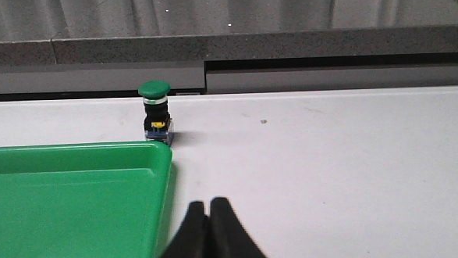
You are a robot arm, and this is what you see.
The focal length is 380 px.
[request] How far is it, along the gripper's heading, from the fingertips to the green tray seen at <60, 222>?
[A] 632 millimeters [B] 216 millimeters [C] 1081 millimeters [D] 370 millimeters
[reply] [B] 216 millimeters
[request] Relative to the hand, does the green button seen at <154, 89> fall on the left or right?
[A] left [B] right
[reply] [A] left
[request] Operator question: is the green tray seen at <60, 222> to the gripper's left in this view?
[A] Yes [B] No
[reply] [A] Yes
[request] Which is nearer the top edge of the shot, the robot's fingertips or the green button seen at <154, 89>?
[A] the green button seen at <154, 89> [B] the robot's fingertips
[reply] [A] the green button seen at <154, 89>
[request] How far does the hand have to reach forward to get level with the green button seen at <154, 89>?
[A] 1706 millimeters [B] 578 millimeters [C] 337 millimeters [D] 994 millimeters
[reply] [C] 337 millimeters
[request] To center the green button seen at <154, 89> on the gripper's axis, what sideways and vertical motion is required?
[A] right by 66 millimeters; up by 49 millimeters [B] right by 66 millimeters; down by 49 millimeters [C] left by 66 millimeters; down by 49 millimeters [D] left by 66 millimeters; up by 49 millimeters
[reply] [C] left by 66 millimeters; down by 49 millimeters
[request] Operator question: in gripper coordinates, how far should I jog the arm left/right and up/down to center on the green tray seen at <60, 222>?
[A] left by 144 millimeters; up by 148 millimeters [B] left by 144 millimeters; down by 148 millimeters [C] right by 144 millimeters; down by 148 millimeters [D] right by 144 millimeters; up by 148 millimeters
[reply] [B] left by 144 millimeters; down by 148 millimeters
